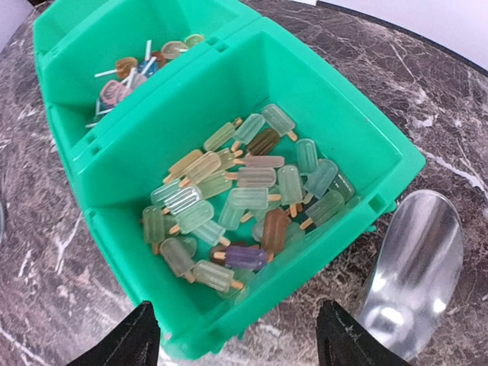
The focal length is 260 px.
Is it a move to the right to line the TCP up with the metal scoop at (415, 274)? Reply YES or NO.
YES

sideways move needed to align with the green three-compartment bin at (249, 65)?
7 mm right

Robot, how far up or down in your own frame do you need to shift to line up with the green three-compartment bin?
88 mm up

